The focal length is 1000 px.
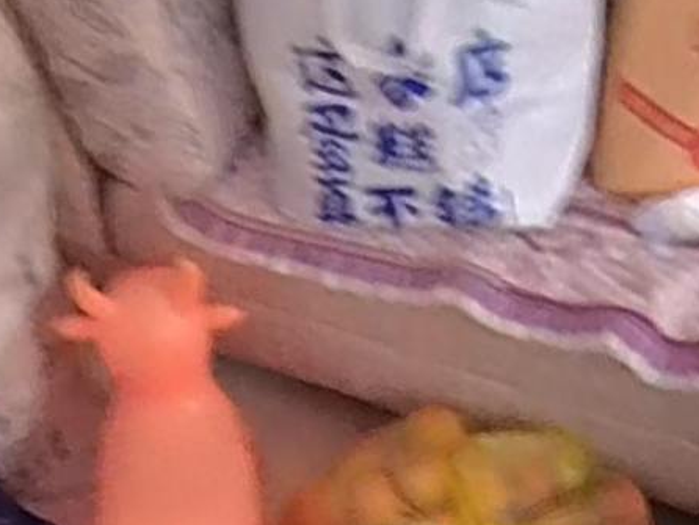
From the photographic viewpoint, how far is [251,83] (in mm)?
1274

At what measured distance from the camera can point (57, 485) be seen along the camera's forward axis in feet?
4.586

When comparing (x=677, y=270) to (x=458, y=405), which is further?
(x=458, y=405)

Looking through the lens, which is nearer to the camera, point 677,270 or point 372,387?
point 677,270

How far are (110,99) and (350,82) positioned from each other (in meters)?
0.284

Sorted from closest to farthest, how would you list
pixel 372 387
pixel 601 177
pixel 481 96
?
1. pixel 481 96
2. pixel 601 177
3. pixel 372 387

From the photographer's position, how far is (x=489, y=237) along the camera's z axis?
121.8 cm

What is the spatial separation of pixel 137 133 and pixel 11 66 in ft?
0.501

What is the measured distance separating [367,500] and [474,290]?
29.5 centimetres

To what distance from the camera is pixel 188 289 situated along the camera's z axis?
1.231 metres

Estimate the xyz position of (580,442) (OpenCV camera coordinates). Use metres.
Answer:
(0.305, 0.238, 1.304)

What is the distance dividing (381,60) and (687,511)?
0.725m

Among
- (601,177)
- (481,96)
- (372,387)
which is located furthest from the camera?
(372,387)

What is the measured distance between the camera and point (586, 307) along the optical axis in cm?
117.7

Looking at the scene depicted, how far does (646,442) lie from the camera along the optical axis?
1.295 meters

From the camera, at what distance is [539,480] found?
1.225 meters

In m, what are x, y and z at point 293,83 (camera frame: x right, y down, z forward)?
(-0.062, -0.193, 1.161)

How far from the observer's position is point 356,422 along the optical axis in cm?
157.6

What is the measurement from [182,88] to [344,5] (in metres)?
0.242

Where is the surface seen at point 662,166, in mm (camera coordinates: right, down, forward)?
(385, -113, 1271)

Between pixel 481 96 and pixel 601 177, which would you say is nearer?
pixel 481 96

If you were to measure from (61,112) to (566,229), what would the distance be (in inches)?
25.04

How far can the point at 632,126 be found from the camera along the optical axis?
1.264m
